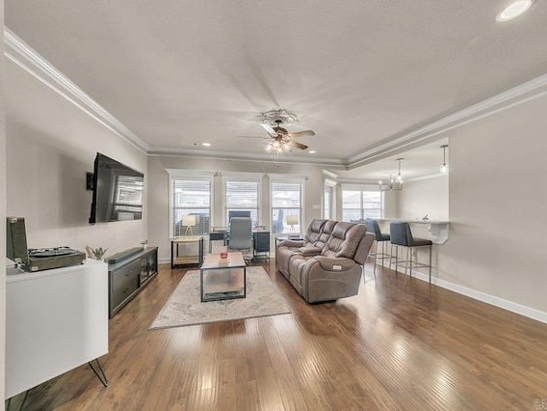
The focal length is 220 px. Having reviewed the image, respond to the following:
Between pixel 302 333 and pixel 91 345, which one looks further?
pixel 302 333

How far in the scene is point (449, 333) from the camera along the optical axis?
2.23 m

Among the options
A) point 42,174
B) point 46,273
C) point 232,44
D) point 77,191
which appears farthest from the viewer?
point 77,191

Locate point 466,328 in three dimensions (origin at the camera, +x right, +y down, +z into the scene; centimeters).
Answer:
(210, 133, 231)

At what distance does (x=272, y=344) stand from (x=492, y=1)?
326 centimetres

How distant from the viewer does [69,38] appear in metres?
2.03

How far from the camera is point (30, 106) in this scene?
227 cm

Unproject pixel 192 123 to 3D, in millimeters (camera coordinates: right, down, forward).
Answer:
(-1379, -1398, 3933)

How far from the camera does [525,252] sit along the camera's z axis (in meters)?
2.56

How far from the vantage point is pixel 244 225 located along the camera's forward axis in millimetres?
4866

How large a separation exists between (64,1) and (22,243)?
170 centimetres

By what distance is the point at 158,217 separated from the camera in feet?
18.0

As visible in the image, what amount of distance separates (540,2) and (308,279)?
3.22 m

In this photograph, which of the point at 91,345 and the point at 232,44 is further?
the point at 232,44

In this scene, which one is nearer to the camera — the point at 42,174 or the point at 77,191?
the point at 42,174

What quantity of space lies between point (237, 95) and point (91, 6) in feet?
4.82

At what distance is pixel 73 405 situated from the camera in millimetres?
1565

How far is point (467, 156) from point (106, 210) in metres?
5.14

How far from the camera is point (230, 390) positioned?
5.35ft

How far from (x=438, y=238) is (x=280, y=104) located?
11.0ft

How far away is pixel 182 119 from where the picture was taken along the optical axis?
373 centimetres

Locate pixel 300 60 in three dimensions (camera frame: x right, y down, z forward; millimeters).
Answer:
(277, -1419, 2178)

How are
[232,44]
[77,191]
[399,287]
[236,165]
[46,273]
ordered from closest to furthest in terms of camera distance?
[46,273] → [232,44] → [77,191] → [399,287] → [236,165]
